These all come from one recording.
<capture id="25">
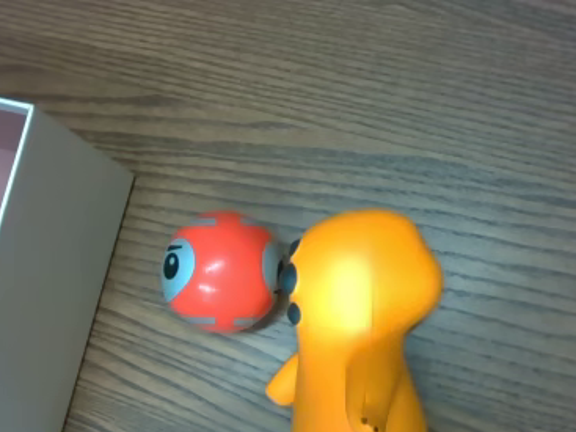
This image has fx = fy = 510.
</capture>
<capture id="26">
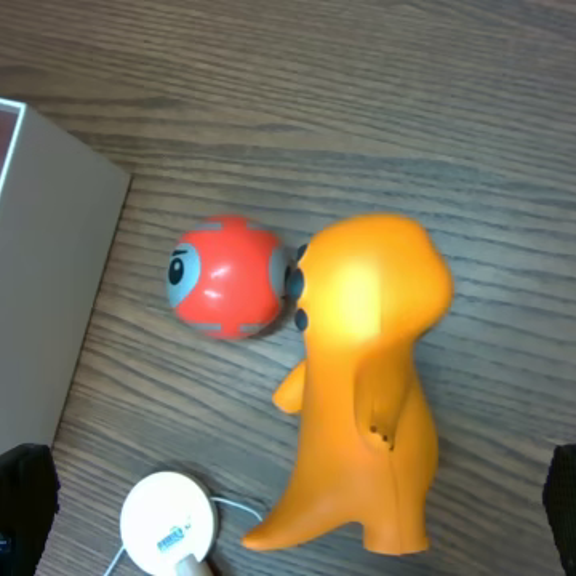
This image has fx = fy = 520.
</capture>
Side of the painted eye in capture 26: left.
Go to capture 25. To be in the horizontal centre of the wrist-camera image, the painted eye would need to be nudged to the right.
